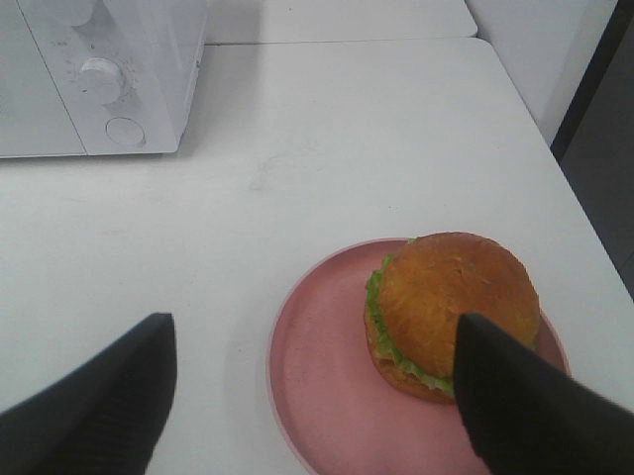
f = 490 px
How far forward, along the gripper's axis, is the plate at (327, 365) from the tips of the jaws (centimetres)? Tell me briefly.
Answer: 20.4 centimeters or so.
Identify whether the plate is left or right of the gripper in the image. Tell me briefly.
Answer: Right, I think.
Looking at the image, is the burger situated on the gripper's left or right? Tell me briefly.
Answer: The burger? right.
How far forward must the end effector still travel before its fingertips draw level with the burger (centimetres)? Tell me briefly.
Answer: Around 14.9 centimeters forward.
